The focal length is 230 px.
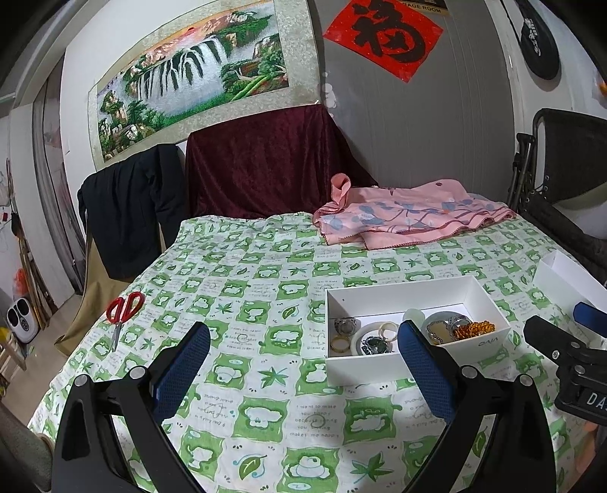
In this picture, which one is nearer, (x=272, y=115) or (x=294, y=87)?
(x=272, y=115)

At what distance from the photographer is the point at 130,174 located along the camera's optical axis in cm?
65.1

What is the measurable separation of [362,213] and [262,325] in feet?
1.12

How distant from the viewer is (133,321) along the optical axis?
0.967ft

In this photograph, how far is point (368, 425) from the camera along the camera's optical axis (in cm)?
15.1

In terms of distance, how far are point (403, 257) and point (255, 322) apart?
0.836ft

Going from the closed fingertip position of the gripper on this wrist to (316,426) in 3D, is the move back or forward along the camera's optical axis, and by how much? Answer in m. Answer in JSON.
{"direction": "forward", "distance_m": 0.027}

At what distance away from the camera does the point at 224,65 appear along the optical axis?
0.56m

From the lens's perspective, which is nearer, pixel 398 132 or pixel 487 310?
pixel 487 310

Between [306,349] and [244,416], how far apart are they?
9.8 cm

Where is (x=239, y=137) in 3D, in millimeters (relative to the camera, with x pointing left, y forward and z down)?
(173, 544, -320)

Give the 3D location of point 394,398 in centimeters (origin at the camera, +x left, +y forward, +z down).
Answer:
(-7.9, 16.9, 12.5)

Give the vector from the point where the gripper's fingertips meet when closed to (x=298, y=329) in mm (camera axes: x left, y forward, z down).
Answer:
(7, 131, 48)

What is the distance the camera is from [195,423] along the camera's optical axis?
159 mm

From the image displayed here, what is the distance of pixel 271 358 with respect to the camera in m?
0.23

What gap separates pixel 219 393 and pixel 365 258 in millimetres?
300

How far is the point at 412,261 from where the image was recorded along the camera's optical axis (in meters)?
0.35

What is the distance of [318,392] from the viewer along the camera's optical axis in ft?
0.62

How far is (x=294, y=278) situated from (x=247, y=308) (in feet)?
0.29

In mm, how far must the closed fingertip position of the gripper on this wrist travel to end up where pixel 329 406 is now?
107

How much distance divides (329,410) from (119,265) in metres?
0.95

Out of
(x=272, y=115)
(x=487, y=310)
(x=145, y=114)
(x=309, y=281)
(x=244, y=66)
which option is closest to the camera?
(x=487, y=310)

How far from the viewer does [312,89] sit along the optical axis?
59.6 centimetres

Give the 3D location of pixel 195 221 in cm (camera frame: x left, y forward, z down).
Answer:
(31.8, 62.5, -10.7)

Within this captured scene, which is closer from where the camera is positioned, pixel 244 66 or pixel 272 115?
pixel 272 115

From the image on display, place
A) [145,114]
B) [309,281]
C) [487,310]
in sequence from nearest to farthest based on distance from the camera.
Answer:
[487,310], [309,281], [145,114]

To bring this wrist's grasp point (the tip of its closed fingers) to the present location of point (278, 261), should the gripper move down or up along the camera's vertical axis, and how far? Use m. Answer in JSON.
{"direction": "up", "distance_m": 0.029}
